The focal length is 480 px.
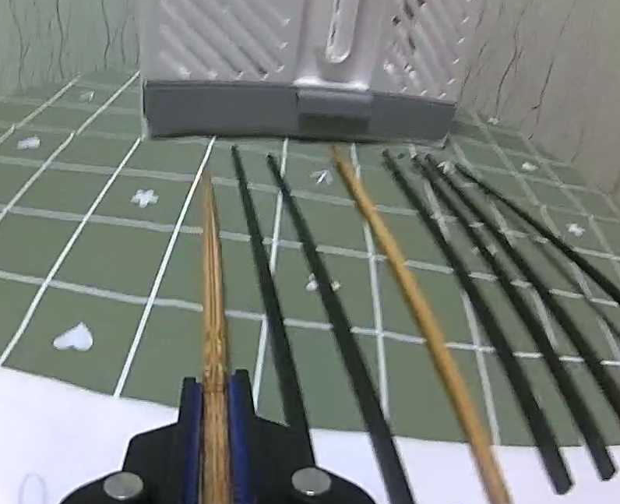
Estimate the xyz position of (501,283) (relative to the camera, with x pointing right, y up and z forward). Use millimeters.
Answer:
(104, -15, 245)

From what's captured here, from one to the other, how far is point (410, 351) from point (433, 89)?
0.225m

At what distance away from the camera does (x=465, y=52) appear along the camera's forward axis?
0.328 meters

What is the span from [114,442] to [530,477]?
154mm

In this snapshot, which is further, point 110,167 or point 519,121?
point 519,121

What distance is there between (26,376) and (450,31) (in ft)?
1.103

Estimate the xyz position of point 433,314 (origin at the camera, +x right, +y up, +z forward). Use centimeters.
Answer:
(5.8, -2.8, 21.7)

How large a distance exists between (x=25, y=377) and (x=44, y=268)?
62mm

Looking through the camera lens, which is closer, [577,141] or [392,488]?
[392,488]

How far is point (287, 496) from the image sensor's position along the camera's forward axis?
0.075 meters

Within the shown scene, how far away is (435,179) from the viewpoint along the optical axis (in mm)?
323

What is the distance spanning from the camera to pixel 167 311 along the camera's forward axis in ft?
0.617

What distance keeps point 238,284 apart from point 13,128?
225mm

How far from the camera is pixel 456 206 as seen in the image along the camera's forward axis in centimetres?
29.8

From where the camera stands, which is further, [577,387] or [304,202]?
[304,202]

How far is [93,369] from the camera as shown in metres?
0.157

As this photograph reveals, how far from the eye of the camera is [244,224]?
0.244 metres

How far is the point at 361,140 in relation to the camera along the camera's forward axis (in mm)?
355

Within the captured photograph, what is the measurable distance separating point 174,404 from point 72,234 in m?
0.112

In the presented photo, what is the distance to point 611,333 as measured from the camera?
234 millimetres

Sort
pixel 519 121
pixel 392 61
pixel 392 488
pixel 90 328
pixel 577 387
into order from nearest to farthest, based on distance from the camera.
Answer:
pixel 392 488 < pixel 90 328 < pixel 577 387 < pixel 392 61 < pixel 519 121

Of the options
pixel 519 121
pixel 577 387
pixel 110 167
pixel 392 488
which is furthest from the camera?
pixel 519 121

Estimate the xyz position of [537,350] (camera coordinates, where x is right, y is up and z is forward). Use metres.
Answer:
(0.112, -0.045, 0.212)
